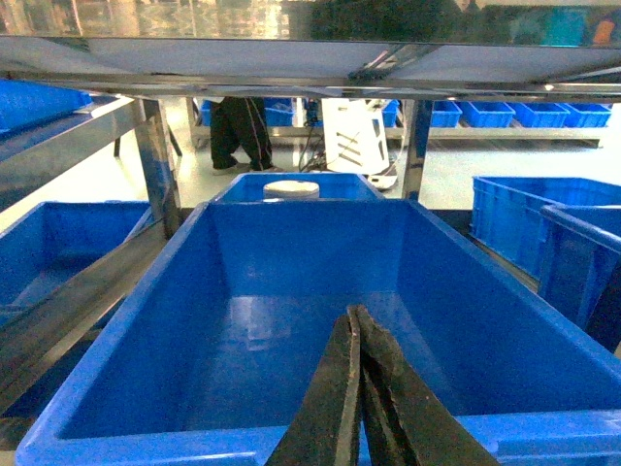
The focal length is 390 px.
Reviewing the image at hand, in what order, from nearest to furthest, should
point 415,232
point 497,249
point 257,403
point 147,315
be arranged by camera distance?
point 147,315 → point 257,403 → point 415,232 → point 497,249

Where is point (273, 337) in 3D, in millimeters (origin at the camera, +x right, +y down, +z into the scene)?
(-67, 140, 573)

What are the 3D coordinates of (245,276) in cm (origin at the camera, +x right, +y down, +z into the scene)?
(-12.4, 5.9, 66.8)

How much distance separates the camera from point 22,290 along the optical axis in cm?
98.7

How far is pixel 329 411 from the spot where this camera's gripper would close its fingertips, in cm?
3.4

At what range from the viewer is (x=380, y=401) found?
79 millimetres

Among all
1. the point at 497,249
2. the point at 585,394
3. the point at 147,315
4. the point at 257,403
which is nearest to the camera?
the point at 585,394

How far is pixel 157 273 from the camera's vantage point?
37.9cm

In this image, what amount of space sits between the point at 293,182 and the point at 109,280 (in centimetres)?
49.0

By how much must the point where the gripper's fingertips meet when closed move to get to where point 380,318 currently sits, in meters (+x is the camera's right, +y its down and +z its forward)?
(0.089, 0.099, 0.517)

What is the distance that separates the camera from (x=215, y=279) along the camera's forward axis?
613 millimetres

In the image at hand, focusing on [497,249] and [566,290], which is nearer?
[566,290]

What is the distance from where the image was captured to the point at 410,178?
1.011 meters

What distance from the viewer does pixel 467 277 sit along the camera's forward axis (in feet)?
1.419

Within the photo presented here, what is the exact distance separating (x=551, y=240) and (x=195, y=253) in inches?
22.01

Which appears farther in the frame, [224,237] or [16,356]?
[224,237]

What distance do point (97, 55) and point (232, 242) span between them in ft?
1.251

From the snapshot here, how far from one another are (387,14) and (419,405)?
0.191m

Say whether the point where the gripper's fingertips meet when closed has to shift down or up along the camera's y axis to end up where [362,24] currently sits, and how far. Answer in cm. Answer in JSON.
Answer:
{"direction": "up", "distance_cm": 13.2}

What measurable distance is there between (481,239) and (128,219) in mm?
996

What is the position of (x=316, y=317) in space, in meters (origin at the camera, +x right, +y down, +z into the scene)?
(-0.003, 0.121, 0.621)

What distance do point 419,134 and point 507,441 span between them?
866mm

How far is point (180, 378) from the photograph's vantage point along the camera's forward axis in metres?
0.423

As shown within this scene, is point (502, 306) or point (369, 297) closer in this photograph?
point (502, 306)

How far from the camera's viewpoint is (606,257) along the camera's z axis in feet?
1.688

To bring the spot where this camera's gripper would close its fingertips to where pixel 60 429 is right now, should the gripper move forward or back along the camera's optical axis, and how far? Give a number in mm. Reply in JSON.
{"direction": "forward", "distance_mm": 107}

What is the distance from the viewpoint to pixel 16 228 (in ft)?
3.244
